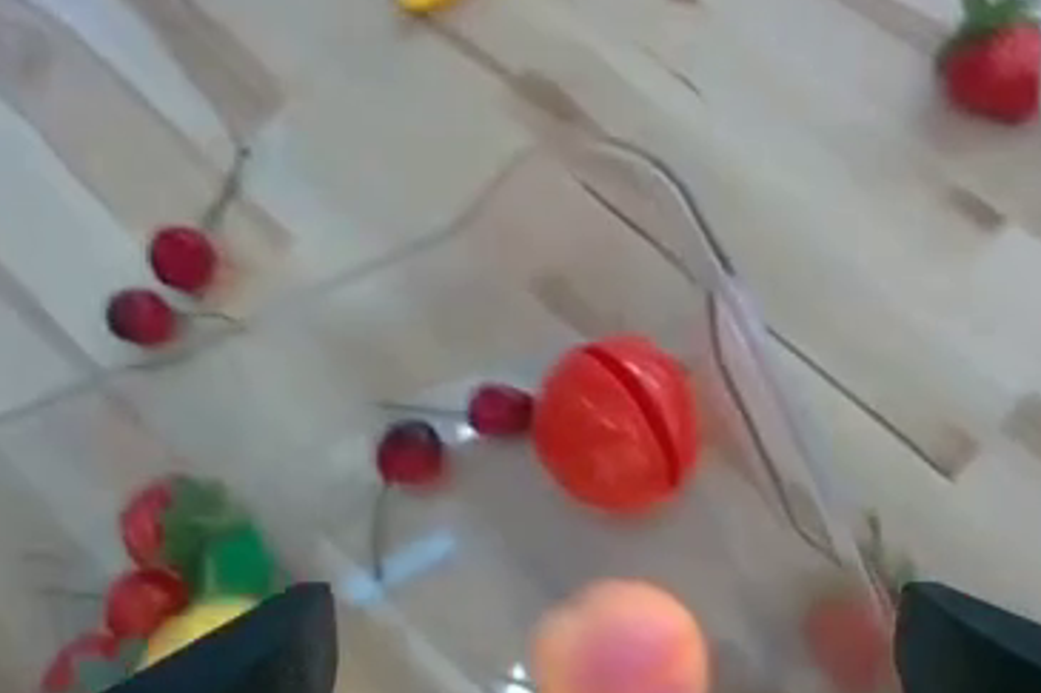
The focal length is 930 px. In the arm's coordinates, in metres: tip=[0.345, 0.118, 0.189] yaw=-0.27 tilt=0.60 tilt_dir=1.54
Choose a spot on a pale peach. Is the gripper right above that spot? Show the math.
Pale peach: at (620, 640)
Where the gripper would land: (682, 653)
Error right in the image ≈ -0.018 m
Error up in the image ≈ 0.003 m
Image right, in the arm's axes = (cos(yaw), sin(yaw)) = (cos(-0.27), sin(-0.27)) = (0.964, -0.267)
Image up, in the arm's axes = (-sin(yaw), cos(yaw)) = (0.267, 0.964)
Move = error right × image right + error up × image up = -0.018 × (0.964, -0.267) + 0.003 × (0.267, 0.964) = (-0.017, 0.008) m
Goal = tip + move = (0.345, 0.118) + (-0.017, 0.008) = (0.328, 0.126) m
Distance to move = √((-0.017)² + 0.008²) = 0.019 m
Lined up (within 0.02 m)? 0.019 < 0.02, so yes
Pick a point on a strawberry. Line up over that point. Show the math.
Strawberry: at (993, 55)
Where the gripper would land: (682, 653)
Error right in the image ≈ 0.108 m
Error up in the image ≈ 0.199 m
Image right, in the arm's axes = (cos(yaw), sin(yaw)) = (cos(-0.27), sin(-0.27)) = (0.964, -0.267)
Image up, in the arm's axes = (-sin(yaw), cos(yaw)) = (0.267, 0.964)
Move = error right × image right + error up × image up = 0.108 × (0.964, -0.267) + 0.199 × (0.267, 0.964) = (0.157, 0.163) m
Goal = tip + move = (0.345, 0.118) + (0.157, 0.163) = (0.502, 0.281) m
Distance to move = √(0.157² + 0.163²) = 0.226 m
Lined up to begin with (within 0.02 m)? 0.226 ≥ 0.02, so no
